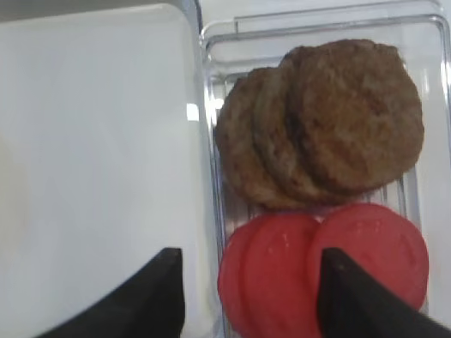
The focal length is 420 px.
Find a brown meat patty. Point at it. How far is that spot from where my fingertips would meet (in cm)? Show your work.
Where the fingertips would meet: pixel (251, 278), depth ≈ 12.2 cm
Brown meat patty: pixel (247, 176), depth ≈ 22.3 cm
Ahead = object depth - fingertip depth = 22.3 - 12.2 = 10.1 cm
Right of the fingertips ≈ -0.2 cm
Down from the fingertips ≈ -3.4 cm
Total distance = √(ahead² + right² + down²) = √(10.1² + (-0.2)² + (-3.4)²) = 10.7 cm
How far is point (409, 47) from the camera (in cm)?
25.1
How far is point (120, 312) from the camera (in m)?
0.081
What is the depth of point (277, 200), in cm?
23.0
